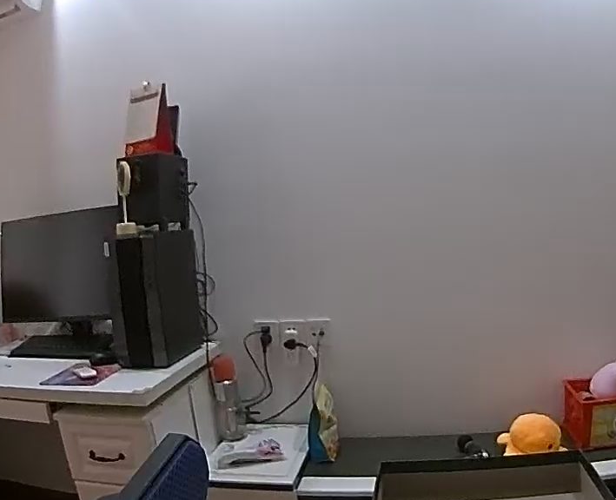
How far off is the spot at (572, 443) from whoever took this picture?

1.344 meters from the camera.

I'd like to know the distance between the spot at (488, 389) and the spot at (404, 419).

Best guess: 0.283 meters.

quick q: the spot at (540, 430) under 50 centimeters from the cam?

no

